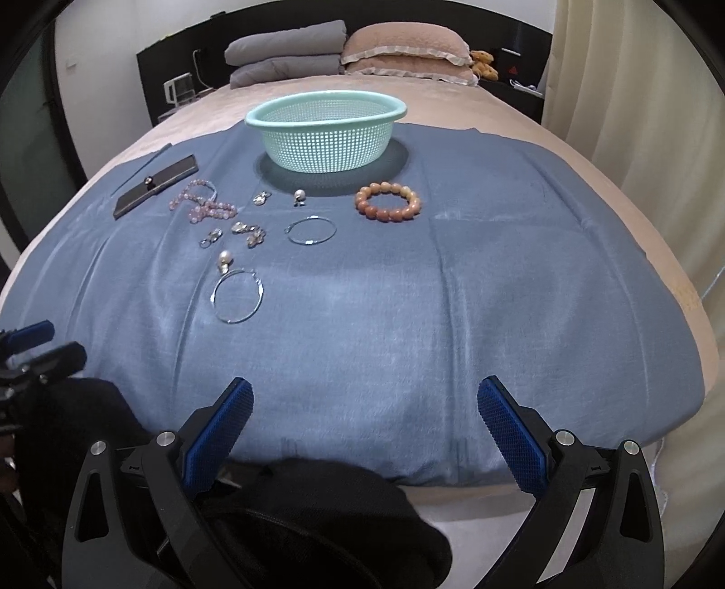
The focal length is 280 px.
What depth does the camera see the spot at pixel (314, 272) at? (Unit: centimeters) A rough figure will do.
21 cm
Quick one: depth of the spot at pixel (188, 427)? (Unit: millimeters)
67 mm
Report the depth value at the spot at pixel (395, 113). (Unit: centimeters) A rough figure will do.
25 cm
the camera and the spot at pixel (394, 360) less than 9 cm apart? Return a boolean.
False
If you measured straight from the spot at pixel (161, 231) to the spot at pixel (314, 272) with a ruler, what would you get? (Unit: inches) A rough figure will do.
8 in
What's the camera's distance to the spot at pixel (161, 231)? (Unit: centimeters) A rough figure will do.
24 cm
